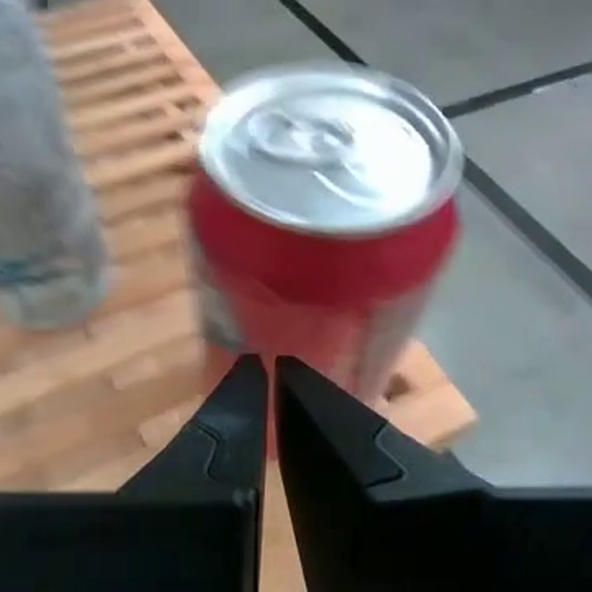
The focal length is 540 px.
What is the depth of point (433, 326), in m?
1.39
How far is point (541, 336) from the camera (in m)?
1.36
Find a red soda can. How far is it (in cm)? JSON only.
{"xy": [324, 219], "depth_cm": 10.3}
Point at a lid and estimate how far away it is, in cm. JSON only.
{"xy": [333, 150], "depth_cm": 11.3}
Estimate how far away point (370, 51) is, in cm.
217.6
